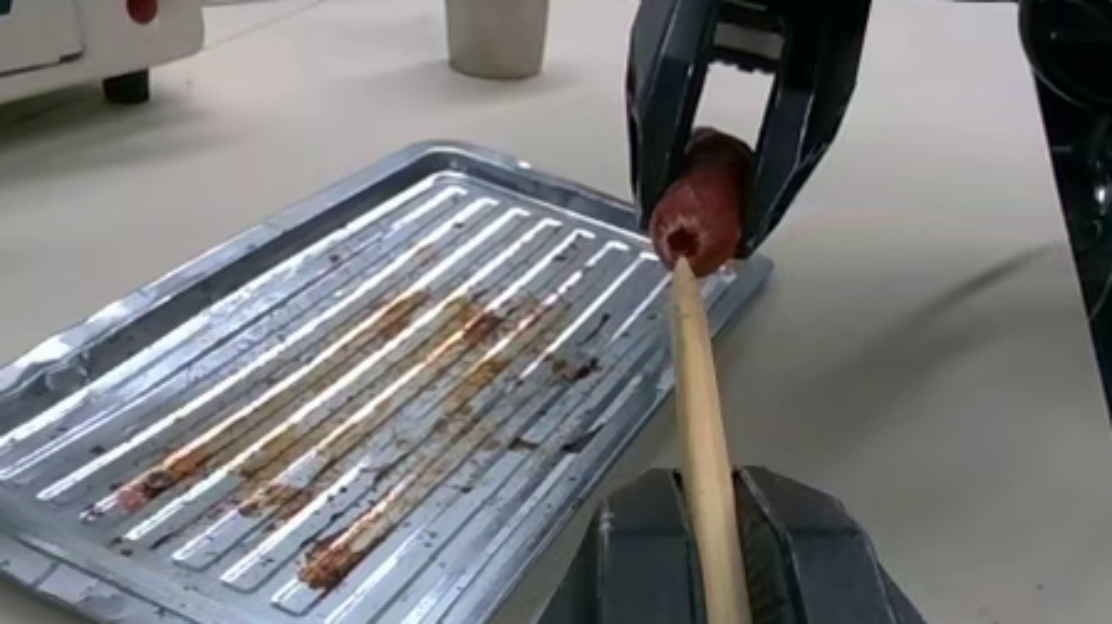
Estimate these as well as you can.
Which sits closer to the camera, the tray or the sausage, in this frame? the sausage
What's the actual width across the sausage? around 16 mm
